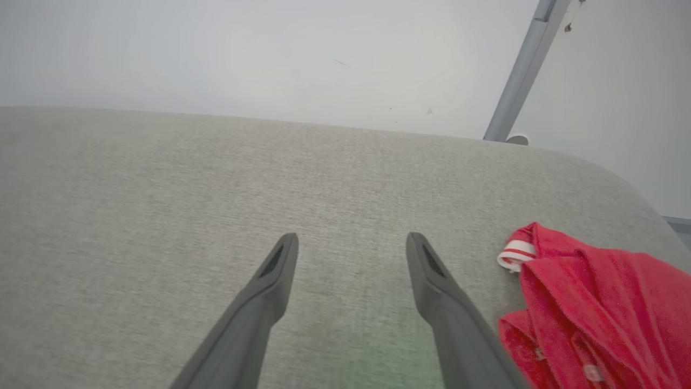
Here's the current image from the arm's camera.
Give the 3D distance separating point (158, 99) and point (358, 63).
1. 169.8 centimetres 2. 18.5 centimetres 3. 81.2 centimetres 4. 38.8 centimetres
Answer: 4.
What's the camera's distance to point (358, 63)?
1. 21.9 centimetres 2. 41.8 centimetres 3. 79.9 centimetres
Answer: 2.
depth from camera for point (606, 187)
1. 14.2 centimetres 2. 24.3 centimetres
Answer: 2.
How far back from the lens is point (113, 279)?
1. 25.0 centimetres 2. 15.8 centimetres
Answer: 2.
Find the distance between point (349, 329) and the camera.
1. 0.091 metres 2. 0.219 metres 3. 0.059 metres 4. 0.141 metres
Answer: 4.
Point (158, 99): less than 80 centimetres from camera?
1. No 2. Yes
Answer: 2.
